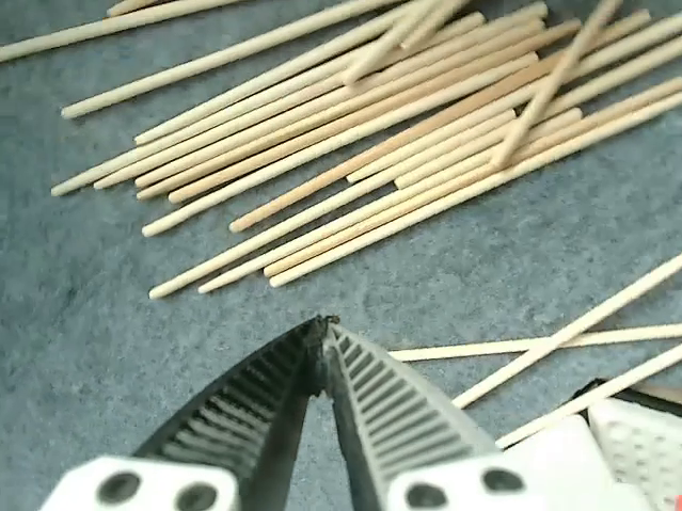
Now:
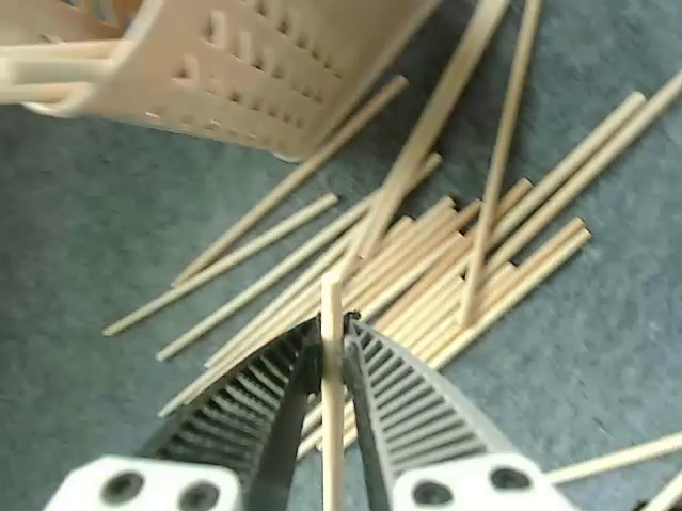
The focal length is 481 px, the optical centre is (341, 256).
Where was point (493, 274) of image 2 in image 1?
[555, 116]
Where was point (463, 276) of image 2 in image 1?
[519, 109]
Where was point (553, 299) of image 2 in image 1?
[605, 164]
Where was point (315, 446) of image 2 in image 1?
[268, 268]
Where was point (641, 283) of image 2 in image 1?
out of view
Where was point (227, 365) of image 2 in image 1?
[172, 148]
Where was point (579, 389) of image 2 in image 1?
[585, 265]
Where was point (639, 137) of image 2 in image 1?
out of view
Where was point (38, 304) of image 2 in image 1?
out of view
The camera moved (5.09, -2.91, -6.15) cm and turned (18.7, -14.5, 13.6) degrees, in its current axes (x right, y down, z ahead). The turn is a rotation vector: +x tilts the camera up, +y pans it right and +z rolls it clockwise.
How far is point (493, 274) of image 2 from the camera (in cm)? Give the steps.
Match in image 1: (555, 116)
Lens distortion: small
With the camera's turn undone = (555, 116) rotated by (-18.7, 14.5, -13.6) degrees = (677, 203)
Disparity in x = 677 - 493 = 184 px
Pixels from centre = 677 - 341 = 336 px
Depth = (focal length · move right - pixels from centre · move ahead) / disparity = (481 · 5.09 - 336 · (-6.15)) / 184 = (2448.29 - (-2066.4)) / 184 = 4514.69 / 184 = 24.5 cm
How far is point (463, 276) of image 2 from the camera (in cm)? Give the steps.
Match in image 1: (519, 109)
Lens distortion: small
With the camera's turn undone = (519, 109) rotated by (-18.7, 14.5, -13.6) degrees = (632, 207)
Disparity in x = 632 - 463 = 169 px
Pixels from centre = 632 - 341 = 291 px
Depth = (focal length · move right - pixels from centre · move ahead) / disparity = (481 · 5.09 - 291 · (-6.15)) / 169 = (2448.29 - (-1789.65)) / 169 = 4237.94 / 169 = 25.1 cm
